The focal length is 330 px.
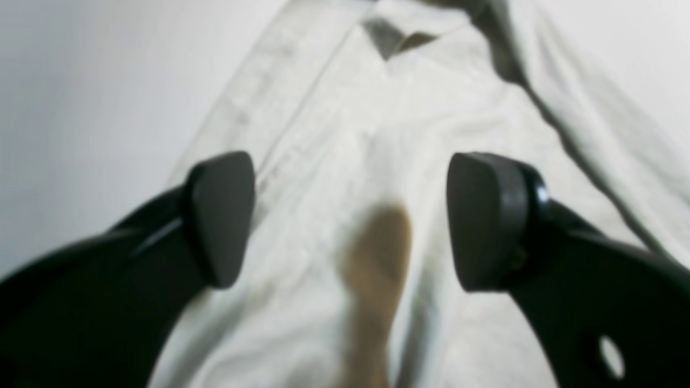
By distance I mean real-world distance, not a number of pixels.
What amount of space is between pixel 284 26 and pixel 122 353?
0.147 m

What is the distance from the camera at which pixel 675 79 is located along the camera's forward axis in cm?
19.5

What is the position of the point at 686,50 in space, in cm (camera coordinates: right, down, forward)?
(22.0, -9.2, 20.0)

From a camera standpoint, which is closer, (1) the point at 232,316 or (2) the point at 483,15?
(1) the point at 232,316

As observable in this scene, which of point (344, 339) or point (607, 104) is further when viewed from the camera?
point (607, 104)

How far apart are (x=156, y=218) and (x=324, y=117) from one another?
0.100 m

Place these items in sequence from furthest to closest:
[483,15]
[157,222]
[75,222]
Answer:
[483,15], [75,222], [157,222]

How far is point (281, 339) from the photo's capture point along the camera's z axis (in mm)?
140

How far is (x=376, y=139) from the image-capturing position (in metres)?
0.158

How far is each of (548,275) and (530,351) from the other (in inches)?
4.59

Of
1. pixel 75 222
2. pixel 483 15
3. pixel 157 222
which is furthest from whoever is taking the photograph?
pixel 483 15

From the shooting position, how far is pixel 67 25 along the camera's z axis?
0.143 m

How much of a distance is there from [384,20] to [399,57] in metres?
0.019

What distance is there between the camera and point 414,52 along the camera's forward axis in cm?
16.8

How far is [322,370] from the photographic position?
0.140 meters

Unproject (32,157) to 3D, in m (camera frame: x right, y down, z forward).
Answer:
(-0.126, -0.015, 0.134)

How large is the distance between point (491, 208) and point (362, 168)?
87 mm

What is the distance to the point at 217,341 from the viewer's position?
136 mm

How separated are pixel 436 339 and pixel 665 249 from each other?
0.476 feet

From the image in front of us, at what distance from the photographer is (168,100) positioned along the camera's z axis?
0.477 ft

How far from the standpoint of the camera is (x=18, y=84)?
0.448ft

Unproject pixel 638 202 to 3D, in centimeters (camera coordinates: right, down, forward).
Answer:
(16.6, 0.5, 17.9)
